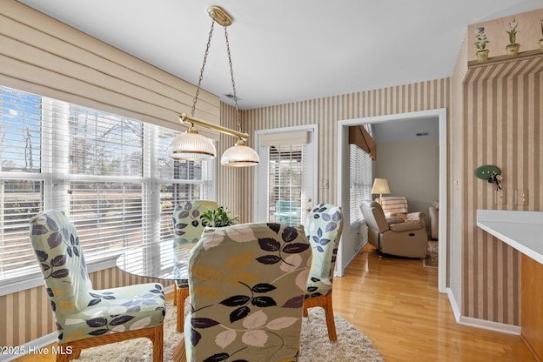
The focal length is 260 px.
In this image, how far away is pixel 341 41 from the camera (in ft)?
7.60

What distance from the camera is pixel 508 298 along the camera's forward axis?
2196mm

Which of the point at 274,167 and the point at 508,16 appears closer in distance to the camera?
the point at 508,16

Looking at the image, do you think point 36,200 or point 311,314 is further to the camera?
point 311,314

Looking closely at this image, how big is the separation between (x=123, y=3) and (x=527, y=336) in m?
3.96

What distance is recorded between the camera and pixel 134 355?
186cm

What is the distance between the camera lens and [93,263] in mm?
2331

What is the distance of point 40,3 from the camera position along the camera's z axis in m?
1.87

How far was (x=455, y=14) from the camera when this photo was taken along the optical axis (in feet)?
6.40

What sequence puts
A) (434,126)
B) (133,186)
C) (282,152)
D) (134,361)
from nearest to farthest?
(134,361) → (133,186) → (282,152) → (434,126)

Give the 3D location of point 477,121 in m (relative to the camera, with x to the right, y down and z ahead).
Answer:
(1.84, -0.53, 2.30)

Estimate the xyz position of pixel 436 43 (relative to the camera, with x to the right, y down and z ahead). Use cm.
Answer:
(150, -125, 234)

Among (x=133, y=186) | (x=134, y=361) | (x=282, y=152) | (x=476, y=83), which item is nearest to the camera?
(x=134, y=361)

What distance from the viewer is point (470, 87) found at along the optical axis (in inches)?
91.6

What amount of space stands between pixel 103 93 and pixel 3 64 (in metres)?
0.66

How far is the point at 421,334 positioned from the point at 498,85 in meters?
2.24

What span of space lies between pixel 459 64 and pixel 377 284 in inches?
103

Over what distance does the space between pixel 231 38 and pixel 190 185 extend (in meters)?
1.90

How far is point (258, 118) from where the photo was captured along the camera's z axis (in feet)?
14.1

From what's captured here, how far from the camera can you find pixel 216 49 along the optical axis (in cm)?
246

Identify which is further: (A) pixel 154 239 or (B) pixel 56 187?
(A) pixel 154 239

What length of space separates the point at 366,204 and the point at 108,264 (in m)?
3.83

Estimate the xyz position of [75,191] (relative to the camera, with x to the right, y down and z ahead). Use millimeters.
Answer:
(-1703, 95, 2227)
